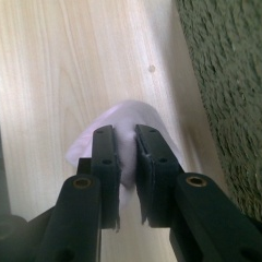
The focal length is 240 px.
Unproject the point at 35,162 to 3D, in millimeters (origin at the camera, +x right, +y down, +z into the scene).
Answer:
(-87, 28, 208)

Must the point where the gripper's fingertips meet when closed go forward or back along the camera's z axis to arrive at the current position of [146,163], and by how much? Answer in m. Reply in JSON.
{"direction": "back", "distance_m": 0.029}

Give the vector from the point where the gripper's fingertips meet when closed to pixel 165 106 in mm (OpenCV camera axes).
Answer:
(33, -27, 91)

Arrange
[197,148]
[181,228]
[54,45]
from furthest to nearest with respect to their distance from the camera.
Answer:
1. [54,45]
2. [197,148]
3. [181,228]

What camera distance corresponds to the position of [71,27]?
219mm

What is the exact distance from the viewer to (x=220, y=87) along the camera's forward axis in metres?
0.159

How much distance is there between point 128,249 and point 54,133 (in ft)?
0.380

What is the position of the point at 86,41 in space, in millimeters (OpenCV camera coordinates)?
(-41, -82, 216)

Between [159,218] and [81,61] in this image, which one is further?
[81,61]

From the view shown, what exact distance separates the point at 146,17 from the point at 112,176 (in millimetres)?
180

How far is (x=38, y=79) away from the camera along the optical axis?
0.216 m

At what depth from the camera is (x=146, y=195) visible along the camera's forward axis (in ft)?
0.274

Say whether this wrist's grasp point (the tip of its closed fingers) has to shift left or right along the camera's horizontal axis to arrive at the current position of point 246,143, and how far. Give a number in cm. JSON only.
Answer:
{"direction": "right", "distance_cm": 6.8}

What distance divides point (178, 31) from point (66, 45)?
0.102m

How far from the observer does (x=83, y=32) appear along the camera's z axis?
21.7 centimetres

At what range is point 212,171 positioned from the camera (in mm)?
194

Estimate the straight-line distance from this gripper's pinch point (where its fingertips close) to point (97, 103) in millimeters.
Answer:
104

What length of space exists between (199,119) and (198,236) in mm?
151

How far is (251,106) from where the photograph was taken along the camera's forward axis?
4.94 inches

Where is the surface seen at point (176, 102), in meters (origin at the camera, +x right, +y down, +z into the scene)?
(0.037, -0.024, 0.203)

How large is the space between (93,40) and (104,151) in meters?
0.159

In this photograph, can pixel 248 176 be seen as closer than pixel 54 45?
Yes

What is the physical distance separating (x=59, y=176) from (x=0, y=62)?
0.128 meters

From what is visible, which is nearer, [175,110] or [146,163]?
[146,163]

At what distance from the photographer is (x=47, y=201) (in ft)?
0.665

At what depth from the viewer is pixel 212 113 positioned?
0.185m

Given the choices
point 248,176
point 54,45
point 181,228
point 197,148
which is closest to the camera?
point 181,228
